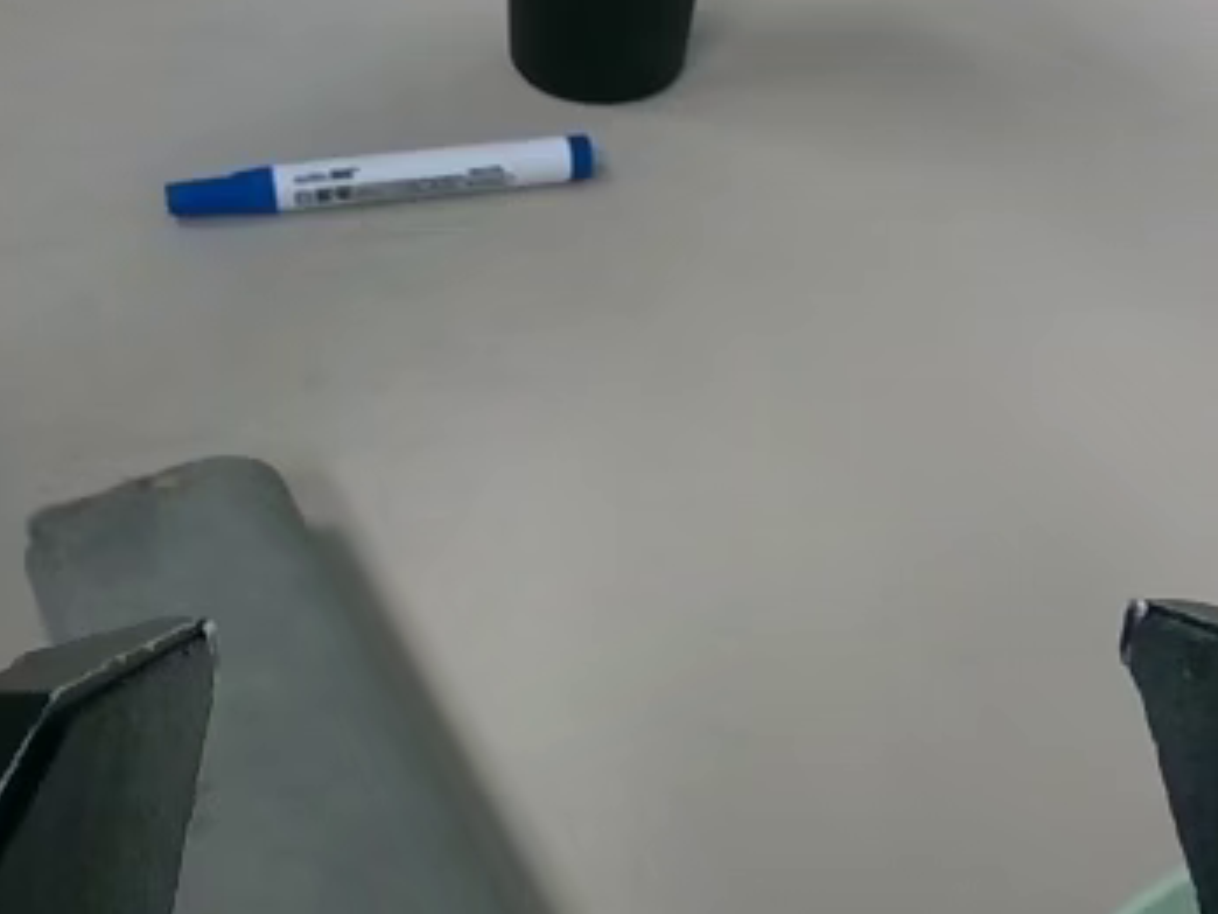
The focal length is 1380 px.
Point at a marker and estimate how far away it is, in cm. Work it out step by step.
Location: (495, 166)
Edge pixels: (166, 200), (594, 157)
Size in the image = sqrt((594 - 166)**2 + (200 - 157)**2) = 430 px
Physical size ~ 12.5 cm
Distance from the camera = focal length * physical size / size in the image = 1380 * 12.5 / 430 = 40.1 cm
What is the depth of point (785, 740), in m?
0.284
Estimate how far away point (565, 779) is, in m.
0.275
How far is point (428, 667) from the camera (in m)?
0.291
